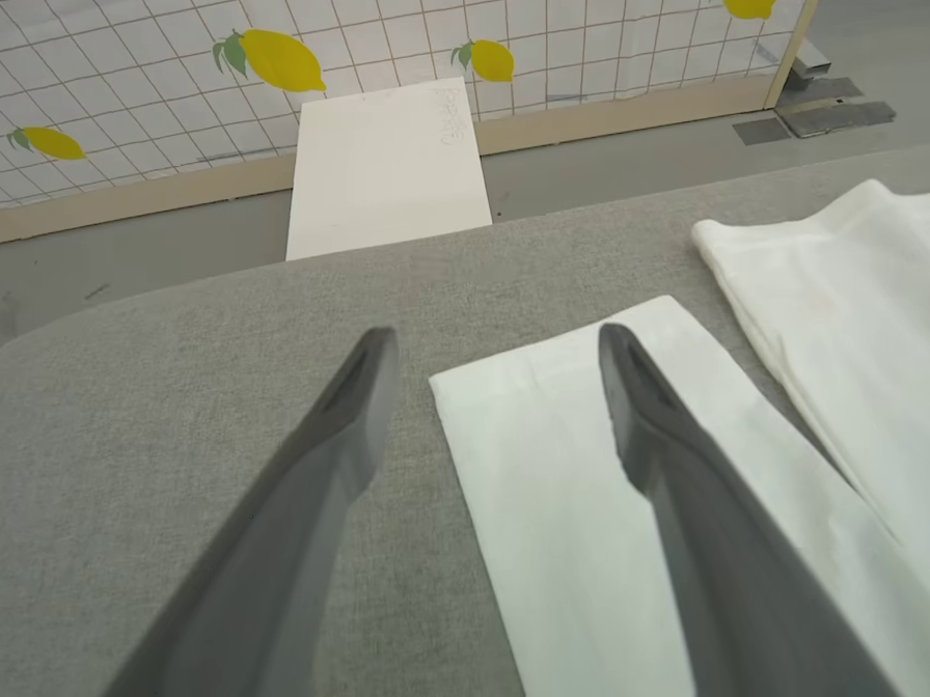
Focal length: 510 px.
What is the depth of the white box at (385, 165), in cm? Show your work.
True span ~ 21.9 cm
Edges: (293, 182), (478, 150)
Span in pixels = sqrt((478 - 293)**2 + (182 - 150)**2) = 188 px
Depth = focal length * true span / span in pixels = 510 * 21.9 / 188 = 59.4 cm
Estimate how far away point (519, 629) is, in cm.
14.4
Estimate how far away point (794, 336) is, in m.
0.19
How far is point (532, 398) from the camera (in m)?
0.18
